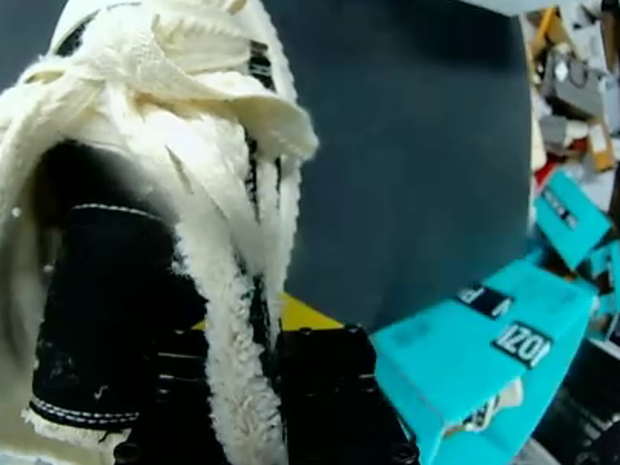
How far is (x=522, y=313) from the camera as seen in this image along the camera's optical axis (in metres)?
0.335

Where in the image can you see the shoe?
(163,94)

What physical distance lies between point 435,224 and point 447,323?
4.75 inches

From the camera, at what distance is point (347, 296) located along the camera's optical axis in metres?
0.343

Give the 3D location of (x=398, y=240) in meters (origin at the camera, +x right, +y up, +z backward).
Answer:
(0.095, -0.010, -0.344)

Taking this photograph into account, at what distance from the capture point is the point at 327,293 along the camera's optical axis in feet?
1.092

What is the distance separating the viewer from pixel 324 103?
27.3 centimetres

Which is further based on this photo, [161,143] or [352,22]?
[352,22]

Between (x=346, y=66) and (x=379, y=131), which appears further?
(x=379, y=131)

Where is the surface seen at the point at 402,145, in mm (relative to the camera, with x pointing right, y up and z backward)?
(95, 85, -313)

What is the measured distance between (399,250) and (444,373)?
14.3 centimetres

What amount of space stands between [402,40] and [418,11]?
0.046 metres

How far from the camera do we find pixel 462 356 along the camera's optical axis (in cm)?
30.5

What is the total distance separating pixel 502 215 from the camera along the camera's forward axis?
15.80 inches

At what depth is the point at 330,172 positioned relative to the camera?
0.295 metres

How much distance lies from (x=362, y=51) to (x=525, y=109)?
28.2 centimetres

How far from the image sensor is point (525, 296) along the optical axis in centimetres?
36.3

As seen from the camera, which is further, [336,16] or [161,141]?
[336,16]
